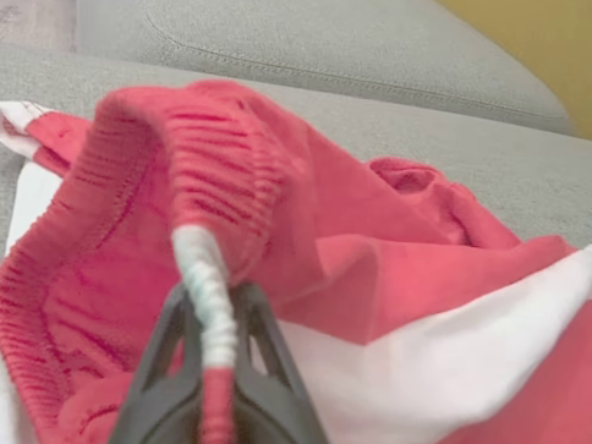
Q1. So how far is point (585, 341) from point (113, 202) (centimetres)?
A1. approximately 14.8 cm

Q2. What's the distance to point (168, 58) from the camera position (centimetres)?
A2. approximately 58.2 cm

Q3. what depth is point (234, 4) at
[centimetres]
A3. approximately 64.3 cm

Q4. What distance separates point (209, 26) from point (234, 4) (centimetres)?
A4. approximately 6.0 cm

